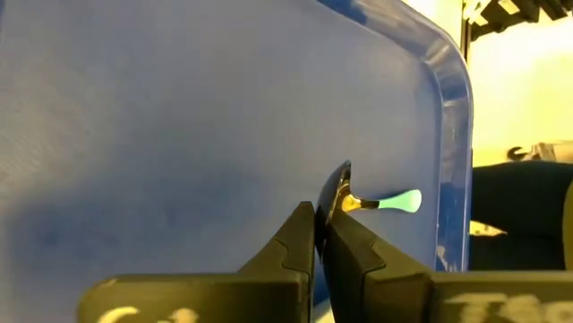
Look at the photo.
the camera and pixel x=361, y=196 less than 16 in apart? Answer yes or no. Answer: Yes.
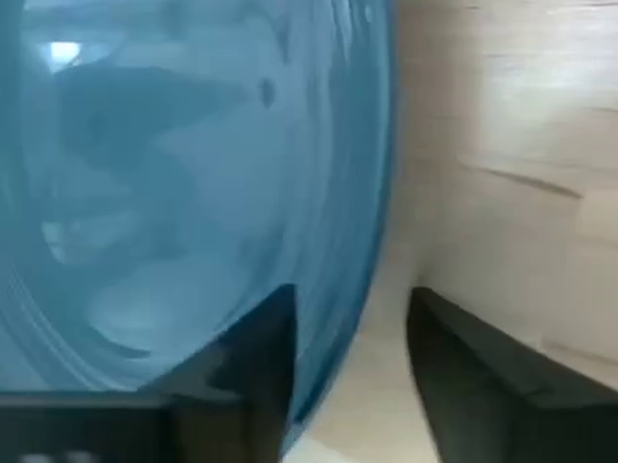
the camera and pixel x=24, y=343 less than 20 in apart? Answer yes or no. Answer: Yes.
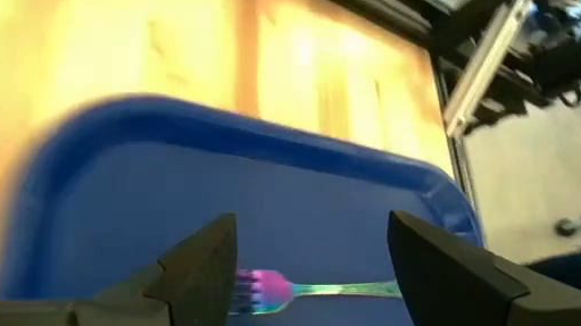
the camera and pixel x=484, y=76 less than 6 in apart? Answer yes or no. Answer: No.
